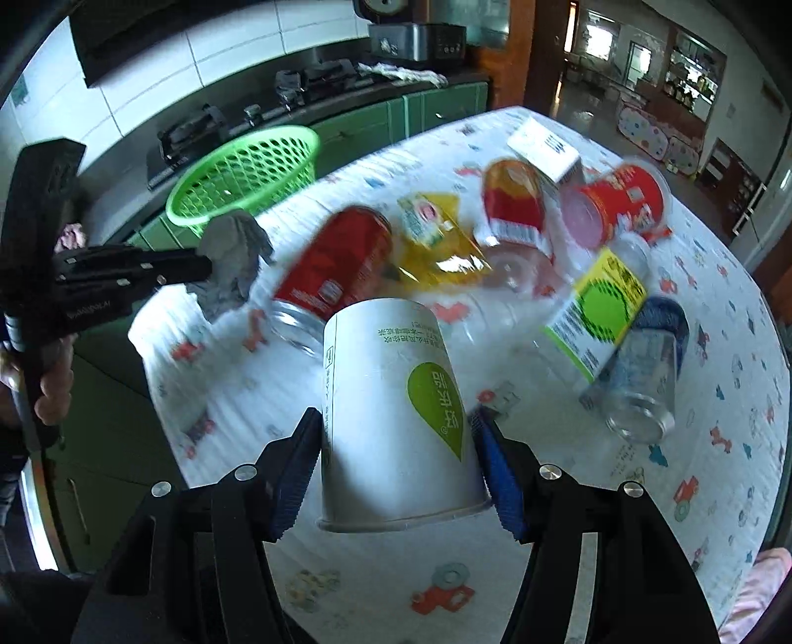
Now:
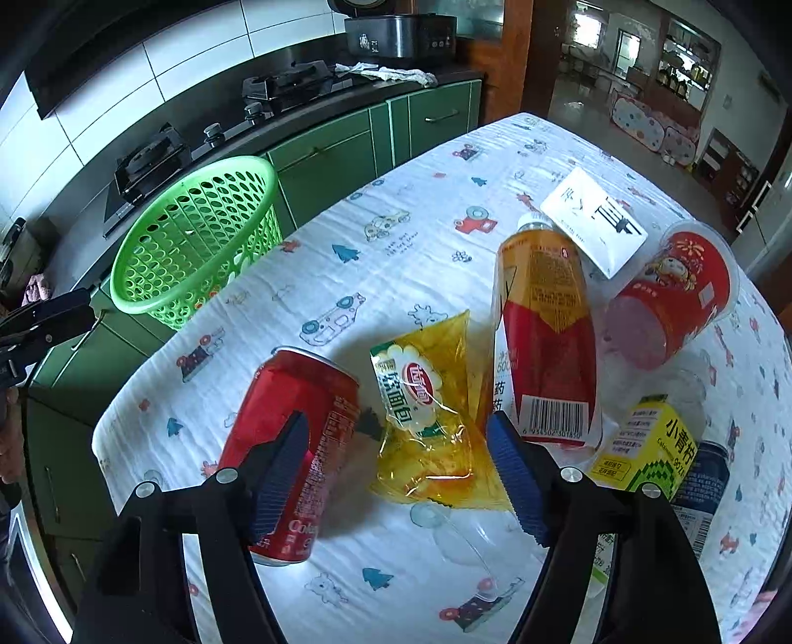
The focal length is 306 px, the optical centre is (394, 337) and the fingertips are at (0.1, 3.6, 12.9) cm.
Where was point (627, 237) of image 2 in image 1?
[564, 154]
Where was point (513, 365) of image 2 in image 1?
[487, 212]
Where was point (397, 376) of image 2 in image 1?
[413, 211]
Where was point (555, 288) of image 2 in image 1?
[515, 181]
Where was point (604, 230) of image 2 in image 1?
[549, 152]
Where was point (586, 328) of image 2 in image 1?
[536, 198]
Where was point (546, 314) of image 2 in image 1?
[508, 190]
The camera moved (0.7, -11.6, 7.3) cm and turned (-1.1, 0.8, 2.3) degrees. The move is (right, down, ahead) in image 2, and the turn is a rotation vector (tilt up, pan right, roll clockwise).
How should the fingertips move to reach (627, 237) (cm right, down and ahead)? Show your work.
Same point in image 1: (564, 154)
Lens distortion: too large to triangulate
Estimated depth ≈ 13.5 cm
Right of the camera ≈ 13.8 cm
Down from the camera ≈ -5.9 cm
Offset = (right, down, depth) − fingertips = (13.8, -5.9, 13.5) − (0.1, 3.6, 12.9) = (13.7, -9.5, 0.6) cm
Between the fingers? no
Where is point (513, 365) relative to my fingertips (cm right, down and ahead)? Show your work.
Same point in image 1: (487, 212)
Lens distortion: too large to triangulate
Estimated depth ≈ 13.7 cm
Right of the camera ≈ 5.6 cm
Down from the camera ≈ 1.3 cm
Offset = (right, down, depth) − fingertips = (5.6, 1.3, 13.7) − (0.1, 3.6, 12.9) = (5.5, -2.3, 0.8) cm
Between the fingers? no
